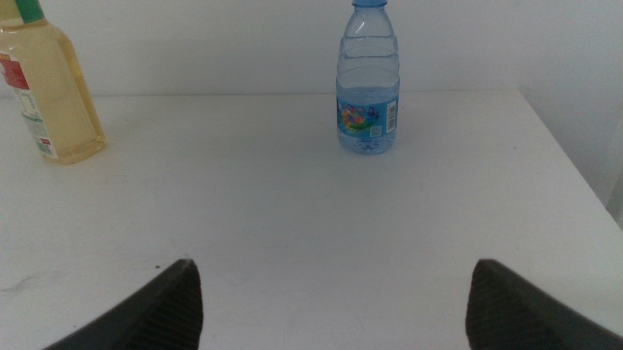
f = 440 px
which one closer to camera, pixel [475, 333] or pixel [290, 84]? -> Pixel [475, 333].
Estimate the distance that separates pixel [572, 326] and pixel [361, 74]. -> 376 mm.
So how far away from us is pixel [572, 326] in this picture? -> 82 mm.
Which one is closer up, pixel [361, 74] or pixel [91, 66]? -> Pixel [361, 74].
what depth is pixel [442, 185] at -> 420 mm.
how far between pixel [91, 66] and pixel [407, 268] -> 542 mm.
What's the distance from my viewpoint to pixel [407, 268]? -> 330 mm.
